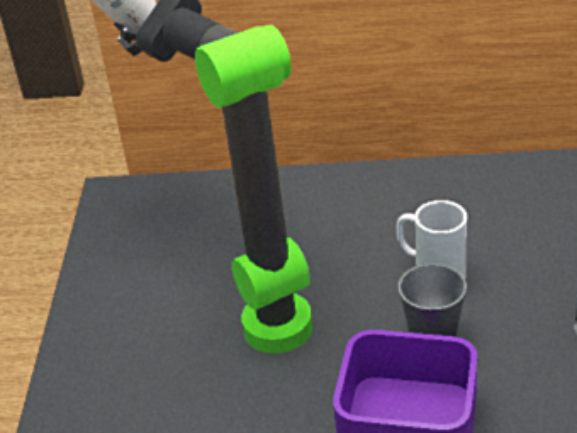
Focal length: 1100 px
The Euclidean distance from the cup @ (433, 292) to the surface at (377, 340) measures 0.14 m.
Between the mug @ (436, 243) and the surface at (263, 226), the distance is 0.27 m.
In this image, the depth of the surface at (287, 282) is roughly 1.45 m.
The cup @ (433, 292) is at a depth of 1.51 m.
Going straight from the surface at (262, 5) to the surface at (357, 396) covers 0.87 m.
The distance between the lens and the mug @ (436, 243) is 1.52 m.
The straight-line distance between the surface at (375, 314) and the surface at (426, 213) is 0.16 m.
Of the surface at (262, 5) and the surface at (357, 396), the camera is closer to the surface at (357, 396).
